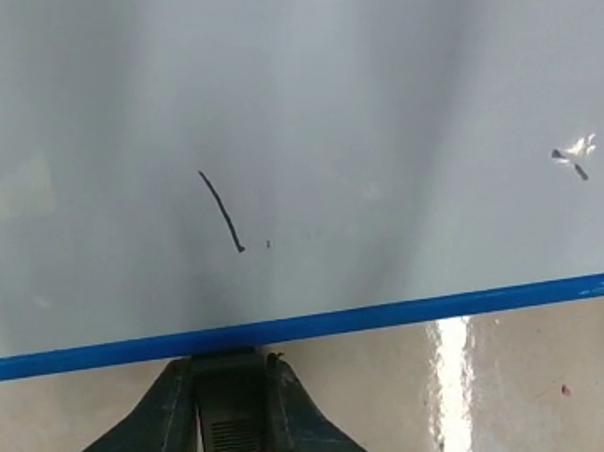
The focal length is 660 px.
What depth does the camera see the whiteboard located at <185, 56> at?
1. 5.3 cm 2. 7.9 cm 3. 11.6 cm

3.

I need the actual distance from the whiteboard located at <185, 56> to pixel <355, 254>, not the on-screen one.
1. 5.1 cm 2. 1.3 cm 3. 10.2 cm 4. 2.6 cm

1.

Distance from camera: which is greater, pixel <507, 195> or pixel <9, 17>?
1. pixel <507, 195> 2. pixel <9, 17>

1.

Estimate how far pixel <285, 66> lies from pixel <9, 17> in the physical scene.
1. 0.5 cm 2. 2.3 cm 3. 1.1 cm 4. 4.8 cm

4.

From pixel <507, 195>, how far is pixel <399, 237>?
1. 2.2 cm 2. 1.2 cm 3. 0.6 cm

1.

